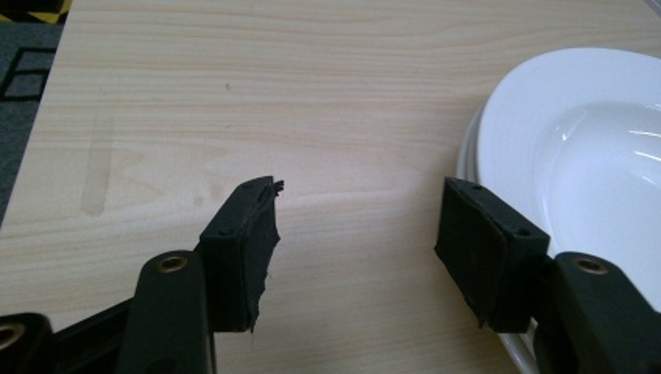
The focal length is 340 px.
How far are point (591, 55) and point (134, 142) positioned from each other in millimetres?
247

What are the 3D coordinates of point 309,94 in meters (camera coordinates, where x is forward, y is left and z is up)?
(0.202, 0.013, 0.056)

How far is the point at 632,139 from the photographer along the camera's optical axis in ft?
0.620

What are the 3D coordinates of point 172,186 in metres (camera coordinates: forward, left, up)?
(0.159, 0.075, 0.000)

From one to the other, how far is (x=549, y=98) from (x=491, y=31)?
129 millimetres

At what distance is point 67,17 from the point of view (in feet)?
0.665

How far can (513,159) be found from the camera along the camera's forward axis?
0.480ft

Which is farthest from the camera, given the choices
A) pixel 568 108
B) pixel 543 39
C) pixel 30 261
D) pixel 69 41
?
pixel 543 39

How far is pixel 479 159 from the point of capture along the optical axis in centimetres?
13.9

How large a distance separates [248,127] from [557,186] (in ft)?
0.542

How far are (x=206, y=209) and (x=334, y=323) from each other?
0.077 meters

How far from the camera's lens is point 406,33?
24.8cm

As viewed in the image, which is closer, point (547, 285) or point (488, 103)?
point (547, 285)

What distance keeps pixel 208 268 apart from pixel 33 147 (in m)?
0.146

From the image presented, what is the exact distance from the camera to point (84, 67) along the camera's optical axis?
18.5cm

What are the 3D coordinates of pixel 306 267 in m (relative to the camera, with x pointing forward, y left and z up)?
(0.151, 0.011, -0.036)

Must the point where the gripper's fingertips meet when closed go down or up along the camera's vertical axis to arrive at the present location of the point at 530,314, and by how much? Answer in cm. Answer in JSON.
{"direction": "down", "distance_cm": 2.0}

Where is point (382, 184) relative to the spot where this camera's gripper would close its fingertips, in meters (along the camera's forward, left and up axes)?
(0.066, -0.018, 0.009)

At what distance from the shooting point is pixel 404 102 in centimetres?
21.2

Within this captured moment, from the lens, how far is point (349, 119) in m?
0.198

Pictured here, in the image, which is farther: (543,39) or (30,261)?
(543,39)

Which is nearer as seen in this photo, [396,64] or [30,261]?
[30,261]

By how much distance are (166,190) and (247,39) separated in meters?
0.116

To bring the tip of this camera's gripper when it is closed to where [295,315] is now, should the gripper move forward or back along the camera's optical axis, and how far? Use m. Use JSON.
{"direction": "forward", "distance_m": 0.026}

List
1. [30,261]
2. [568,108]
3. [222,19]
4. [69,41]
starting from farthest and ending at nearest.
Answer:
[222,19] → [69,41] → [568,108] → [30,261]

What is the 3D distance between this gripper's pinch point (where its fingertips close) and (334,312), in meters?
0.055

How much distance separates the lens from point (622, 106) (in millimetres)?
182
